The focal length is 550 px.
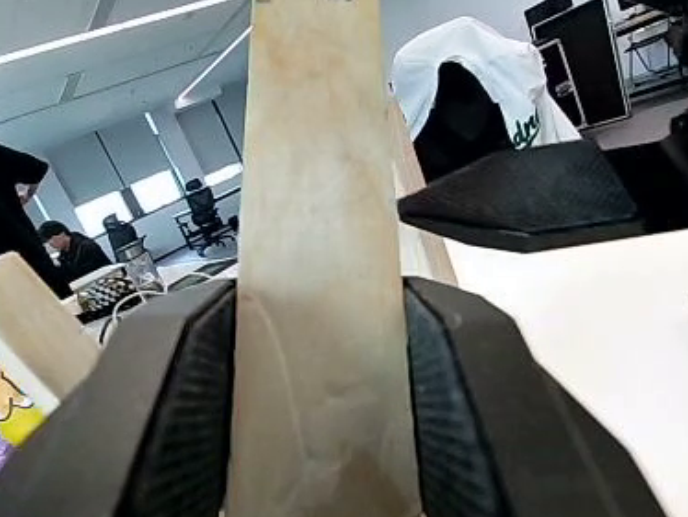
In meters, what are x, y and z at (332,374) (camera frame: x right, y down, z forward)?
(-0.002, 0.017, 0.081)

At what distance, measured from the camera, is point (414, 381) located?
81 millimetres

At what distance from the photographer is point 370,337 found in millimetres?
83

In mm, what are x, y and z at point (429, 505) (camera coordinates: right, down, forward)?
(11, 32, 73)

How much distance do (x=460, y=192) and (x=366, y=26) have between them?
71mm

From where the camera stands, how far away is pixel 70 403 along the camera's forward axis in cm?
6.3

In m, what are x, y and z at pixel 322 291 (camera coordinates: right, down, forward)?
(-0.003, 0.005, 0.086)

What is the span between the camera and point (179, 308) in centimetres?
7.8

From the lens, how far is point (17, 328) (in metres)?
0.14

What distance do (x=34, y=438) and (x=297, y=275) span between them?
0.138 feet

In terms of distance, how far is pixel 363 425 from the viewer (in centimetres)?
7.9

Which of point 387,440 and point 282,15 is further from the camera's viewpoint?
point 282,15

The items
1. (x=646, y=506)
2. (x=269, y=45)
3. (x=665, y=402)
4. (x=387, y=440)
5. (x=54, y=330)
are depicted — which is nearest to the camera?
(x=646, y=506)

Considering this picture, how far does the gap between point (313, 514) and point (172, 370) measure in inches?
1.10

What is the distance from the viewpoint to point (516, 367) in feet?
0.22

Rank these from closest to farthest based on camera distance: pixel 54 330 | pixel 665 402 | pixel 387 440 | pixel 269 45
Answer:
pixel 387 440 < pixel 269 45 < pixel 54 330 < pixel 665 402

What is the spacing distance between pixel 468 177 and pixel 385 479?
0.377 feet

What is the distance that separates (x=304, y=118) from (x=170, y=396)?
0.06 m

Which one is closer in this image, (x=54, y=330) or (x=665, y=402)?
(x=54, y=330)

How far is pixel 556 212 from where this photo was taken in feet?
0.52

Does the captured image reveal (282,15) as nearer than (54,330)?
Yes

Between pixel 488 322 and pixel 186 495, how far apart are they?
4.4cm

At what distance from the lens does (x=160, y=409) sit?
2.40 inches
